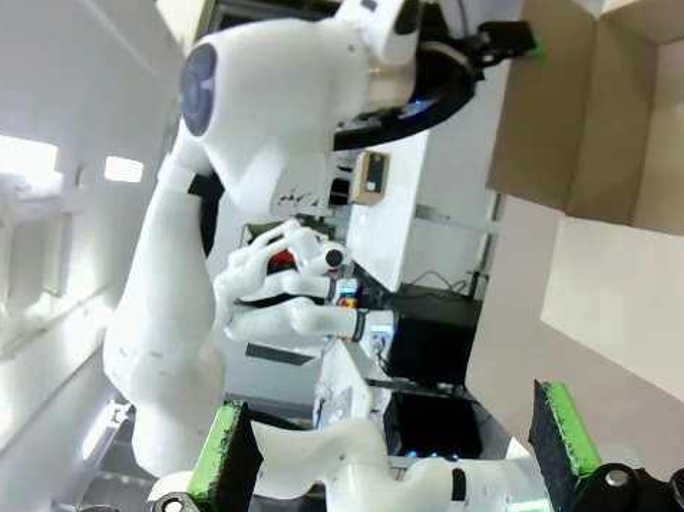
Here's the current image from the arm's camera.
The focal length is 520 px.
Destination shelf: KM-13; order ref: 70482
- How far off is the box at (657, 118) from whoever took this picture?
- 0.53 metres.
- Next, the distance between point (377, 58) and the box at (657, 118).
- 0.37 metres.
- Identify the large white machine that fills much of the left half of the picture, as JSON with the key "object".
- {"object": "robot arm"}
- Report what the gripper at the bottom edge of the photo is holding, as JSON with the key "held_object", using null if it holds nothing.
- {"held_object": null}
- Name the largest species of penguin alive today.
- Emperor penguin
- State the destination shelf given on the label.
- KM-13
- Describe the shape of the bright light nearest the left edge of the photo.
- Roughly rectangular
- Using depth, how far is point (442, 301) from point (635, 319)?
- 1.77 metres.
